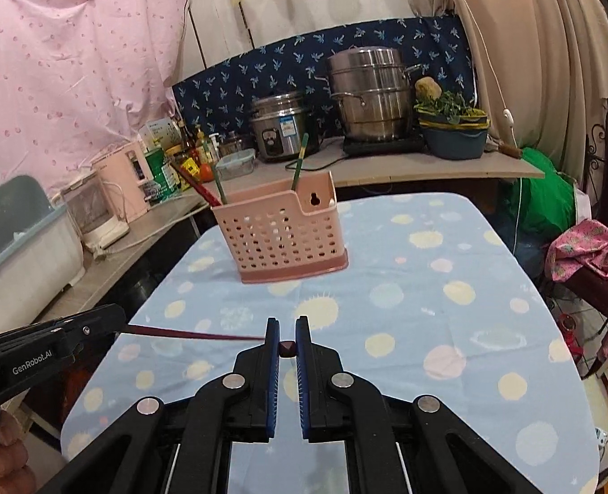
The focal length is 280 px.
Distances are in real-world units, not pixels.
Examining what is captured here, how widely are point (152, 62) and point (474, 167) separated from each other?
137.8 cm

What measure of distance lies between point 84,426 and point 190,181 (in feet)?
1.349

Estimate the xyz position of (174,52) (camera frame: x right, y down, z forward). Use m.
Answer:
(-0.653, -1.028, 1.064)

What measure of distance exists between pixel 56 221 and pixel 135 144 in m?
0.411

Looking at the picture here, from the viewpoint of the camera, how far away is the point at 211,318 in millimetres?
409

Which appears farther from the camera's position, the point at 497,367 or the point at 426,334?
the point at 426,334

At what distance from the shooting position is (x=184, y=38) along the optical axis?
109.4cm

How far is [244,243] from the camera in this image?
435 mm

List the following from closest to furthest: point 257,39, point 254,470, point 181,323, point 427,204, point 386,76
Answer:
point 254,470, point 181,323, point 427,204, point 386,76, point 257,39

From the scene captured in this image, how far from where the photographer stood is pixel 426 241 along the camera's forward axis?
449 mm

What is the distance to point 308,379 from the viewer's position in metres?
0.076

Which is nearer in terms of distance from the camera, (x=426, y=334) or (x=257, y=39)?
(x=426, y=334)

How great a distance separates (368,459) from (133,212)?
37.32 inches

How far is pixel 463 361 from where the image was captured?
0.244 m

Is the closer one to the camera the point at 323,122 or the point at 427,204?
the point at 427,204

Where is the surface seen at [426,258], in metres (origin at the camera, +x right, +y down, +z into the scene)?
(0.194, 0.017, 0.408)

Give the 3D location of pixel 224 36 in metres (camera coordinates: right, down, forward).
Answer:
(-0.391, -1.102, 1.085)

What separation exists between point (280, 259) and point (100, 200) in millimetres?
638

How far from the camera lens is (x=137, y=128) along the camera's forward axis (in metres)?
1.048

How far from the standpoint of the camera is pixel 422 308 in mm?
326

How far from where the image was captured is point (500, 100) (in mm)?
802

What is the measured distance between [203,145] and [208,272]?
2.773 feet

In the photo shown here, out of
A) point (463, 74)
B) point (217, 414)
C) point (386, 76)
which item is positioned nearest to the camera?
point (217, 414)
